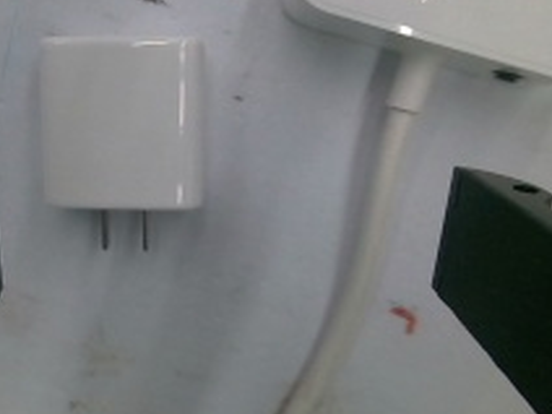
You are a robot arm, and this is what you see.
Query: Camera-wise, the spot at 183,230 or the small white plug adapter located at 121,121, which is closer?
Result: The small white plug adapter located at 121,121 is the nearer one.
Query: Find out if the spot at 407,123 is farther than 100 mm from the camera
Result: yes
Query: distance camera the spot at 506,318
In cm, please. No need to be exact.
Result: Somewhere near 10 cm.
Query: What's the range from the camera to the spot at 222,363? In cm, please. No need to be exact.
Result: Estimated at 20 cm.
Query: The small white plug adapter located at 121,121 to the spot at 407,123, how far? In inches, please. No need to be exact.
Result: Roughly 3 in.
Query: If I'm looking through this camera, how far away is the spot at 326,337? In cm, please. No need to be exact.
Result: The camera is 20 cm from the spot at 326,337.
